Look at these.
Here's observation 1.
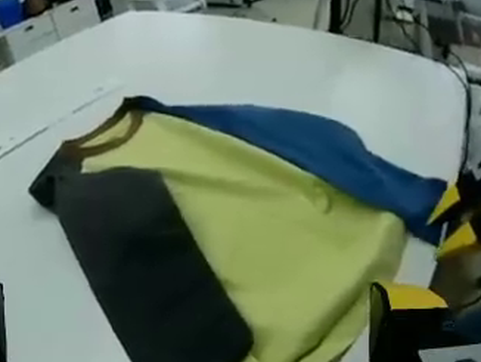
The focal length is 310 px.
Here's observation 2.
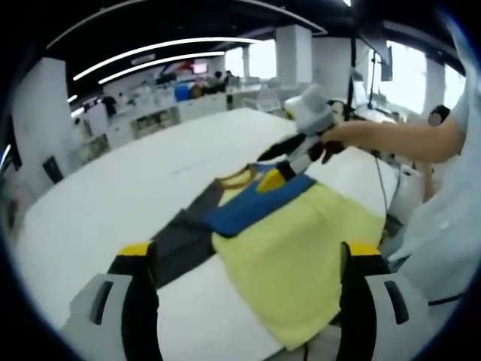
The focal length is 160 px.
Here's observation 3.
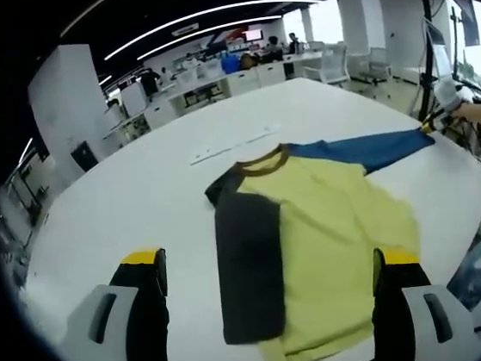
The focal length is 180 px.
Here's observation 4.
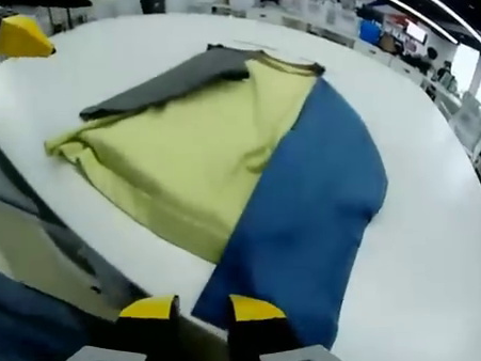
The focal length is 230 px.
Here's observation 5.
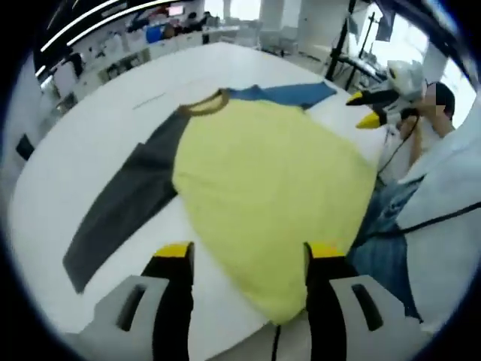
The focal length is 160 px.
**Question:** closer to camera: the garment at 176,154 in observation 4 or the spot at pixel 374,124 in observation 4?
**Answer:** the garment at 176,154 in observation 4

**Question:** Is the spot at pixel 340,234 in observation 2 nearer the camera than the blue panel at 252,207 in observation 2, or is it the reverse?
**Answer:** the spot at pixel 340,234 in observation 2

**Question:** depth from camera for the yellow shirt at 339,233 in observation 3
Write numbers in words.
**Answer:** twenty-four centimetres

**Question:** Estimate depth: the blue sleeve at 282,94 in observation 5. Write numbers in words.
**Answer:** forty-two centimetres

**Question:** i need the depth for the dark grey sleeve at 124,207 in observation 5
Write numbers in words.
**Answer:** twenty centimetres

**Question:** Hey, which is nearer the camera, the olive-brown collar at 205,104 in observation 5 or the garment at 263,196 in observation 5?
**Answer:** the garment

